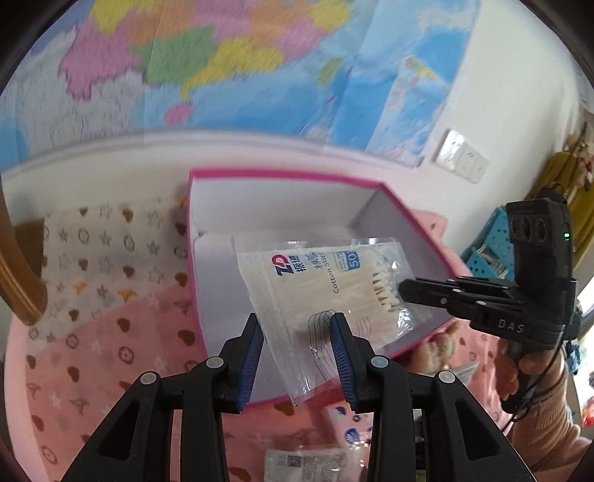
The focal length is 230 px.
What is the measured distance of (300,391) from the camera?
0.102 m

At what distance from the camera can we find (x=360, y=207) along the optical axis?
0.374m

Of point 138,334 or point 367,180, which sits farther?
point 367,180

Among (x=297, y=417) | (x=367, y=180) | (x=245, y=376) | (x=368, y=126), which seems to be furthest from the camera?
(x=367, y=180)

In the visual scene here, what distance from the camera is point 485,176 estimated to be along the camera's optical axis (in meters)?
0.463

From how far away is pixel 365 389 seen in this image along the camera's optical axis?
0.207 feet

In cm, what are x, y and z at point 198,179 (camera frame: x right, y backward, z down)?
(-11.4, -23.3, -9.3)

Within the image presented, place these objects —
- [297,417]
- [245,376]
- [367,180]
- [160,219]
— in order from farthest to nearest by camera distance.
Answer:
1. [367,180]
2. [160,219]
3. [297,417]
4. [245,376]

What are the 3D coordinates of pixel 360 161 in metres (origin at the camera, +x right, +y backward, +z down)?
(0.102, -0.335, -0.160)

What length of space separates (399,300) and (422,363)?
3.77 inches

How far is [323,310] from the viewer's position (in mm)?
119

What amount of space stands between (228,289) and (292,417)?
0.161 metres

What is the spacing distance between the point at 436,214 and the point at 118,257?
0.660 m

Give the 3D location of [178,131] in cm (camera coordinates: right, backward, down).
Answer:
(-14.3, -21.4, -15.4)

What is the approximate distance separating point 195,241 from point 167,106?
0.182m

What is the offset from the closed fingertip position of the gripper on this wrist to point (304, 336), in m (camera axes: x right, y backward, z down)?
(0.003, 0.020, 0.003)

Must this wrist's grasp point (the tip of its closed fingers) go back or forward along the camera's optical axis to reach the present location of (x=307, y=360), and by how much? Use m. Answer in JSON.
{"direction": "back", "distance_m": 0.023}

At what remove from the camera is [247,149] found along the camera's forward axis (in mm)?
267

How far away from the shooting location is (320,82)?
0.220m

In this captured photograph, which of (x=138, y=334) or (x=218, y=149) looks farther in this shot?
(x=218, y=149)

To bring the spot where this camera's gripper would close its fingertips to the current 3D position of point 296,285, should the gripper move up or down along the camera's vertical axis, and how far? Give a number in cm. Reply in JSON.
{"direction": "up", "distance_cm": 2.2}

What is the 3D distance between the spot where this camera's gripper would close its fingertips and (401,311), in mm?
78

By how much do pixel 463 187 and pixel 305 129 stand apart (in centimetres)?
47.5

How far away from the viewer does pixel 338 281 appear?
130 millimetres

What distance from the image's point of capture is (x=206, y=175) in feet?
0.770

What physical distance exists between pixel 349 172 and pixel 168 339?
0.347 m
